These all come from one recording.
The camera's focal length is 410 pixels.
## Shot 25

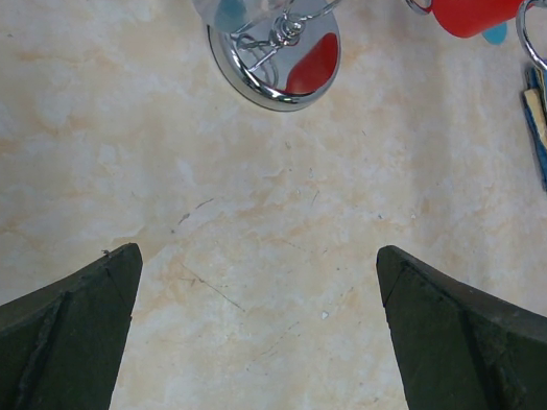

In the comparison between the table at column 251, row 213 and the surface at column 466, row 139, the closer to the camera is the table at column 251, row 213.
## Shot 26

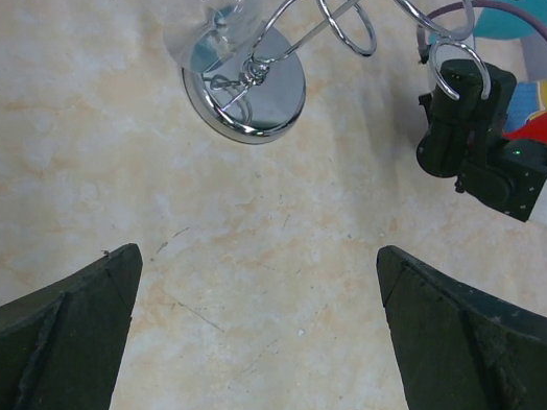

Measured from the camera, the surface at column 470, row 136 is 16.9 inches away.
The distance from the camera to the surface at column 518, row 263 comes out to 26.7 inches.
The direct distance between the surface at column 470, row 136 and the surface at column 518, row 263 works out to 14.1 inches.
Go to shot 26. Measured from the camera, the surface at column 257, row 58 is 16.5 inches away.
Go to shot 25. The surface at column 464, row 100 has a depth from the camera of 22.3 inches.
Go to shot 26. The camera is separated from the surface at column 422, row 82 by 24.6 inches.
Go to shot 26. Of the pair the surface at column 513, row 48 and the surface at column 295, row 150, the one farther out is the surface at column 513, row 48.
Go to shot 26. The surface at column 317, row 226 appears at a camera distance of 18.7 inches.
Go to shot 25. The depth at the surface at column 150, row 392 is 12.8 inches.
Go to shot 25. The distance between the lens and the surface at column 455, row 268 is 20.8 inches.
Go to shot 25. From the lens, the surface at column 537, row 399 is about 2.6 inches away.
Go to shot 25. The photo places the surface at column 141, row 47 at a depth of 13.6 inches.
